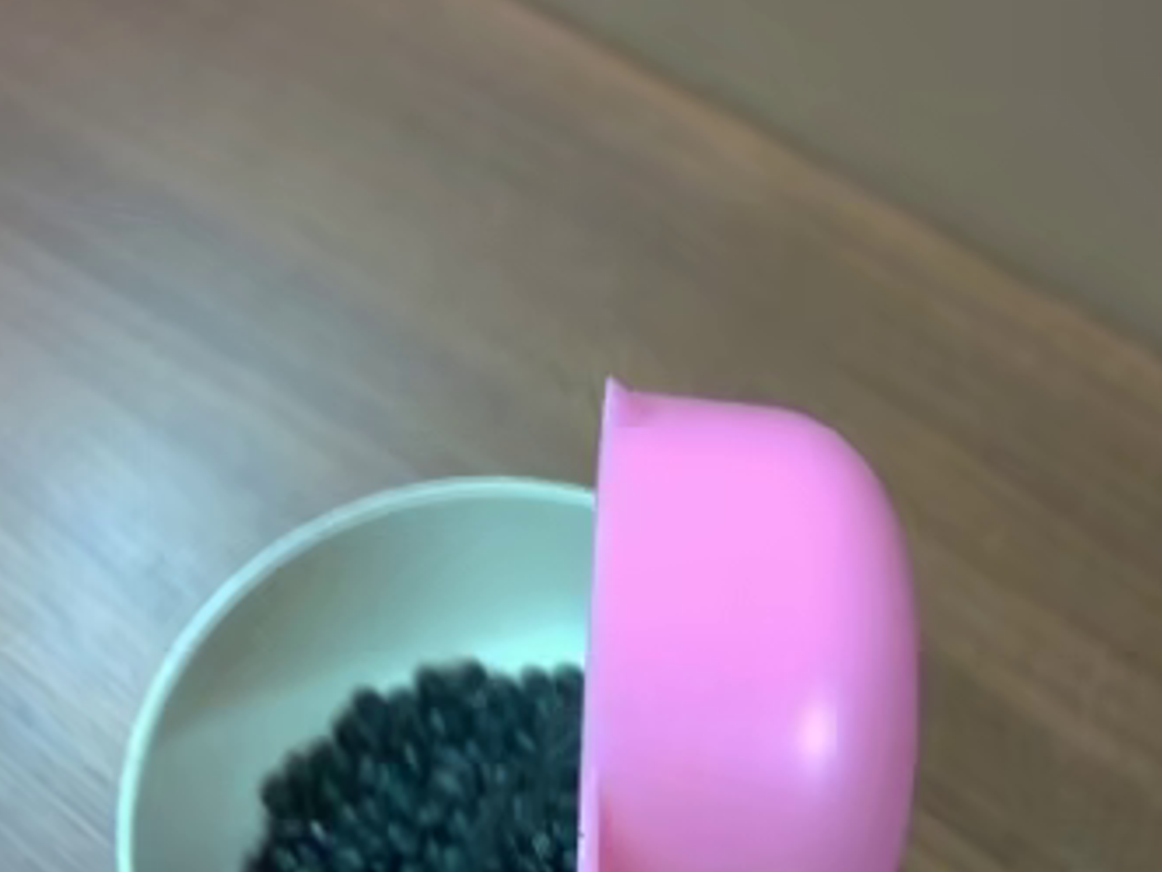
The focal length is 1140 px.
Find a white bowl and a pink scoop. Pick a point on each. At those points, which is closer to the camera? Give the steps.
White bowl: at (439, 572), depth ≈ 31.6 cm
Pink scoop: at (747, 709), depth ≈ 11.4 cm
Depths: 11.4 < 31.6
Closer to the camera: pink scoop
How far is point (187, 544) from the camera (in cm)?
40.0
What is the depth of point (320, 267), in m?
0.459
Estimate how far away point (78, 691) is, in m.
0.374
